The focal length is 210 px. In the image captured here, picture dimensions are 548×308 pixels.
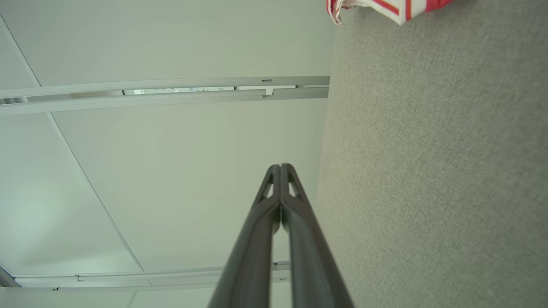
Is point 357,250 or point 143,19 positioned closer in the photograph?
point 357,250

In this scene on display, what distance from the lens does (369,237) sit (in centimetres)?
26.7

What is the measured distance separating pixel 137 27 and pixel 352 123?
2.232 feet

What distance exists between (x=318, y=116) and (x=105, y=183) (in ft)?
2.975

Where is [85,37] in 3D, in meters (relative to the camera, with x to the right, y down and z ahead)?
(-0.569, -0.348, 0.606)

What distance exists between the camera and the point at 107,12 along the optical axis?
1.894 feet

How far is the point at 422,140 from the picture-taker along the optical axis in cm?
17.3

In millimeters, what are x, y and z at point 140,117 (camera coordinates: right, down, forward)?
(-470, -123, 733)

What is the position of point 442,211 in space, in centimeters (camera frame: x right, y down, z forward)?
(12.9, 4.5, 15.8)

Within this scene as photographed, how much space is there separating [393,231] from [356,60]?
0.215m

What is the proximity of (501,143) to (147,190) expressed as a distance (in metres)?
1.036

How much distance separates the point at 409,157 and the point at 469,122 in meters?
0.061

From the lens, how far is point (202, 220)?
3.275 feet

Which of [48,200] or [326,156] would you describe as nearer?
[326,156]

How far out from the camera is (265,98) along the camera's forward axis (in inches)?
29.01

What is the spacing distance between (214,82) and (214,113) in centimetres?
10.6

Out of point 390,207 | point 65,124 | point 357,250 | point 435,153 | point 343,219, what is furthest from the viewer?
point 65,124

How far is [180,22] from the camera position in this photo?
0.606 meters

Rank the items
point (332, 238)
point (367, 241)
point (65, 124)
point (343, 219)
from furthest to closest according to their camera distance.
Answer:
point (65, 124) > point (332, 238) > point (343, 219) > point (367, 241)

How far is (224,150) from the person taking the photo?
2.710ft

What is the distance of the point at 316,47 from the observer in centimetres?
66.3

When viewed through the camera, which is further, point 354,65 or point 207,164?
point 207,164

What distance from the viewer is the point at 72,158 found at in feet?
2.585
